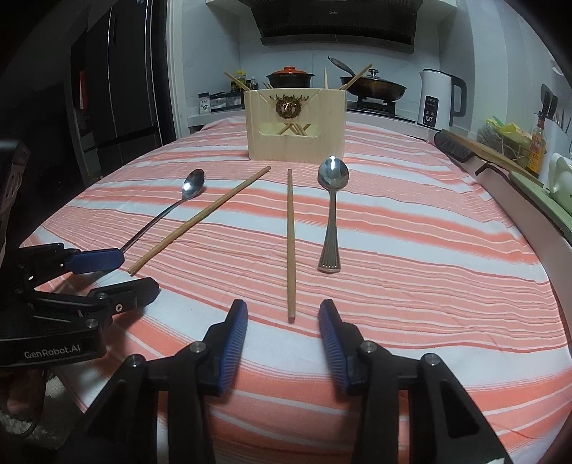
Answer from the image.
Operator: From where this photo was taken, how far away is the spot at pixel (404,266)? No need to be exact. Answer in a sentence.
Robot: The spot at pixel (404,266) is at a depth of 153 millimeters.
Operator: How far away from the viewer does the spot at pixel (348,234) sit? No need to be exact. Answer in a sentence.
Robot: The camera is separated from the spot at pixel (348,234) by 187 millimeters.
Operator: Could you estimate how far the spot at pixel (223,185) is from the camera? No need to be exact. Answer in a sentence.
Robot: In camera coordinates, the spot at pixel (223,185) has a depth of 279 millimeters.
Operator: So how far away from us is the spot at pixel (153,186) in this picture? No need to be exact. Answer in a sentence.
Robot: In camera coordinates, the spot at pixel (153,186) has a depth of 304 millimeters.
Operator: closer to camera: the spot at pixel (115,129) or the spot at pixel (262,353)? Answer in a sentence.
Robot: In the comparison between the spot at pixel (115,129) and the spot at pixel (262,353), the closer to the camera is the spot at pixel (262,353).
